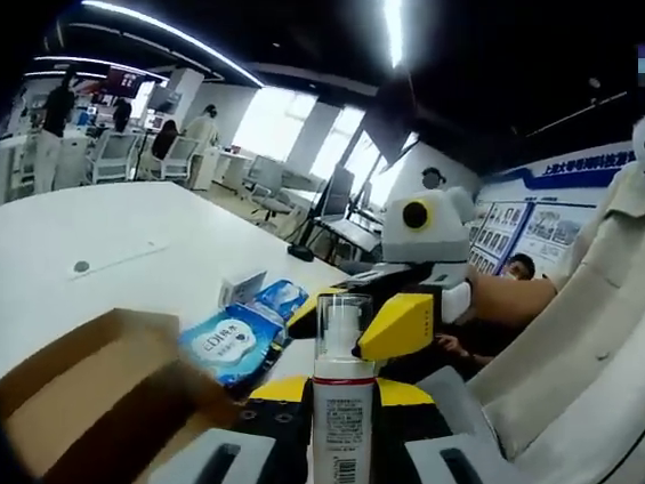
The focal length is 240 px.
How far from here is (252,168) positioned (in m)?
4.26

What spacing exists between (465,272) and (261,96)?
5534 mm

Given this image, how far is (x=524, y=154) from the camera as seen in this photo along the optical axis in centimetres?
236.8

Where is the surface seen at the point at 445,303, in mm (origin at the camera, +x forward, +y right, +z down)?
(121, 70, 34)

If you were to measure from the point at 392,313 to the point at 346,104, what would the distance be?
4.86 m

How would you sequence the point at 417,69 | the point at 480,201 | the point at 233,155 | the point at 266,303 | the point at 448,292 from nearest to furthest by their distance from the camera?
the point at 448,292 < the point at 266,303 < the point at 417,69 < the point at 480,201 < the point at 233,155

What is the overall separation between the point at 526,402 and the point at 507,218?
302.6 cm

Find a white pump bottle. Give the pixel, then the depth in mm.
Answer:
(341,433), 81 mm

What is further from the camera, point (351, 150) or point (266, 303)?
point (351, 150)

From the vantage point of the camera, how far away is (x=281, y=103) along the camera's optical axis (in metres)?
4.38

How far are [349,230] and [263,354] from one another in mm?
830

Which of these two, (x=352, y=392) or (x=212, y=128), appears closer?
(x=352, y=392)

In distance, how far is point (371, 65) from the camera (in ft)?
8.96

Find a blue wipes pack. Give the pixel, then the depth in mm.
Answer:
[220, 341], 298 mm

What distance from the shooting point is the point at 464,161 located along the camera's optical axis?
3.71m

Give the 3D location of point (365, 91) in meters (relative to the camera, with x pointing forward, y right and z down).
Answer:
(3.326, 0.635, -2.468)

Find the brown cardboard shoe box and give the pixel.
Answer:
(81, 410)

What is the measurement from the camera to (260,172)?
13.921 ft

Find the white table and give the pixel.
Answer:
[70,239]

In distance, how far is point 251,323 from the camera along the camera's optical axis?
1.190 feet

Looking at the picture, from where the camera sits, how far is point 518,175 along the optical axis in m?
2.43
